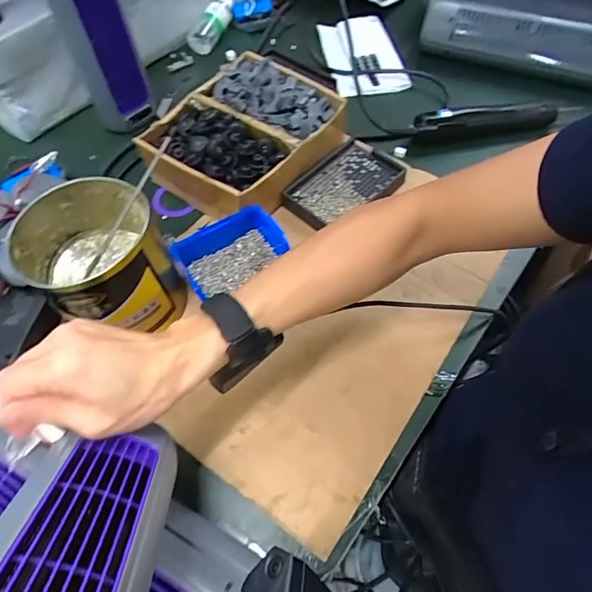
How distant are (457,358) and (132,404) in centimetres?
31.3

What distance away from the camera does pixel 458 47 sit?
725mm

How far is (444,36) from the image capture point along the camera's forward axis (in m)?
0.713

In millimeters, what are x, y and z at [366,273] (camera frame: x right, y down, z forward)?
(56, -18, 349)

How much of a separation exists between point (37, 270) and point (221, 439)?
23.8cm

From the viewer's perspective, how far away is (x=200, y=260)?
49.1 centimetres

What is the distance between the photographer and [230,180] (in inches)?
19.34

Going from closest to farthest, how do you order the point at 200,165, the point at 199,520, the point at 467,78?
1. the point at 199,520
2. the point at 200,165
3. the point at 467,78

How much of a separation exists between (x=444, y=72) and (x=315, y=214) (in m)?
0.398

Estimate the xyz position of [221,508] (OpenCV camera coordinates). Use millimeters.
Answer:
(-65, 185, 383)

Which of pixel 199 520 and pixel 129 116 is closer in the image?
pixel 199 520

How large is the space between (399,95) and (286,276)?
494mm

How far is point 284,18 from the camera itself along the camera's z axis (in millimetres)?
824

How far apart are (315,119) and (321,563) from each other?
1.550 ft

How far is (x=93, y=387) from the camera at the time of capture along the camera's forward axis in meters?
0.261

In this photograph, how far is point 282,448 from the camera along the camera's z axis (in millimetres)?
398

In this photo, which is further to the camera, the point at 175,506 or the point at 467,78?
the point at 467,78

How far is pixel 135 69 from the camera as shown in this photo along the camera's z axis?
58.6 centimetres

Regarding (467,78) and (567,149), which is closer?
(567,149)

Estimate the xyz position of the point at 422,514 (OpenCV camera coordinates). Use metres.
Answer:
(0.122, 0.211, 0.425)

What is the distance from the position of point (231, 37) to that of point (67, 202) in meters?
0.500

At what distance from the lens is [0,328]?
1.441 ft

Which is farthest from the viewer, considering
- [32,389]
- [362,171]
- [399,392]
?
[362,171]
